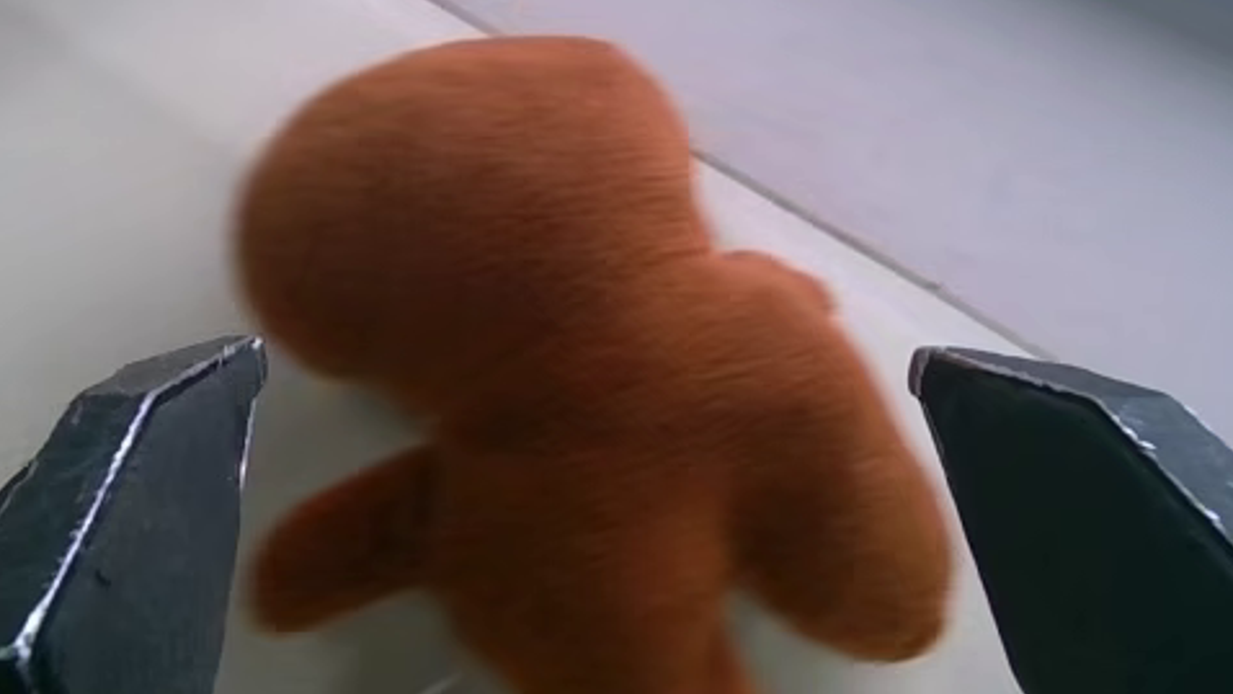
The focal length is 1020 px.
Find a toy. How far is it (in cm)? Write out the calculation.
Position in the image: (576, 390)
Opposite edges: (262, 156), (730, 625)
Span in the image = √((730 - 262)² + (625 - 156)²) = 663 px
Actual span ≈ 8.1 cm
Depth = focal length × actual span / span in the image = 1020 × 8.1 / 663 = 12.5 cm
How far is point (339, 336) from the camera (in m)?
0.124
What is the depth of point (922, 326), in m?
0.174
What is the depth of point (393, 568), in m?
0.125
